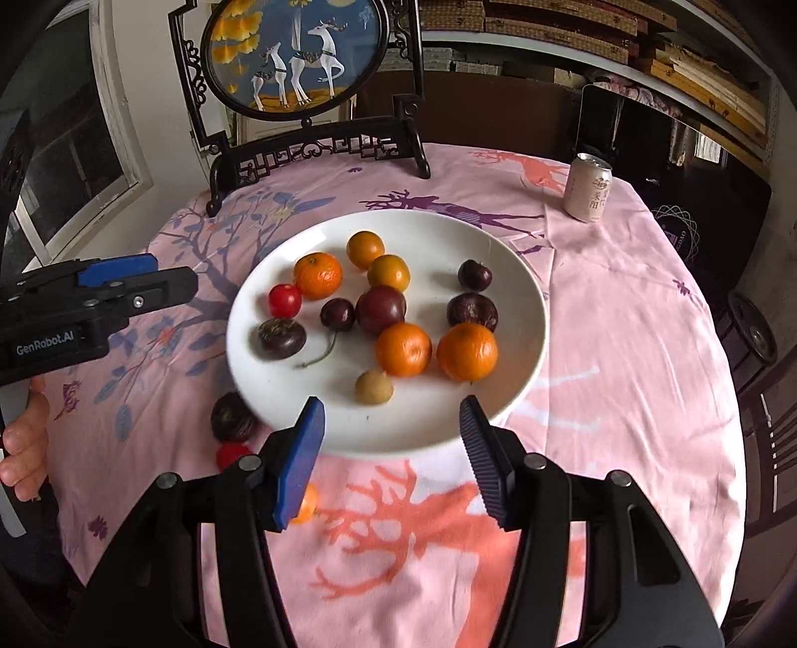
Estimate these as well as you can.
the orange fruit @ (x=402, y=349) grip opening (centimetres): 3.8
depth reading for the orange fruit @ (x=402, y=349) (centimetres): 19.9
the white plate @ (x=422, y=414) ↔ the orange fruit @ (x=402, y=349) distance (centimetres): 4.6
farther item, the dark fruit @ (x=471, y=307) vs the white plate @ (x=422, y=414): dark fruit
